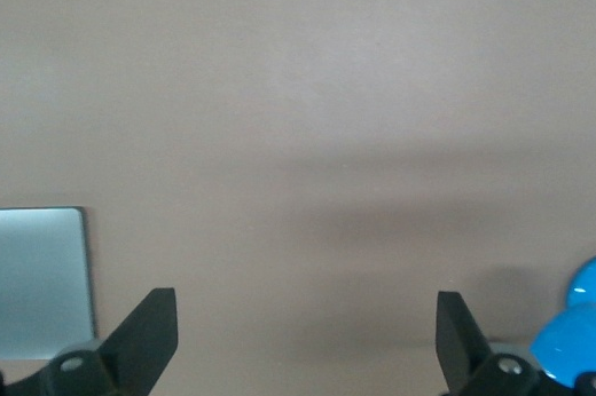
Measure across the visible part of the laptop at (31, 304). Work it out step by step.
Physical size ≈ 21.3 cm
Endpoints: (30, 209), (33, 359)
Size in pixels = √((33 - 30)² + (359 - 209)²) = 150 px
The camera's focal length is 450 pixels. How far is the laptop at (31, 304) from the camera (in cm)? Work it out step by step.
Depth = focal length × physical size / size in pixels = 450 × 21.3 / 150 = 63.9 cm
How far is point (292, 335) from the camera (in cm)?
59.1
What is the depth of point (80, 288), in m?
0.60
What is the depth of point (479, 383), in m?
0.10
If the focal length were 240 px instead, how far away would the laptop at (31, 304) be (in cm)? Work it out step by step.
Depth = focal length × physical size / size in pixels = 240 × 21.3 / 150 = 34.1 cm
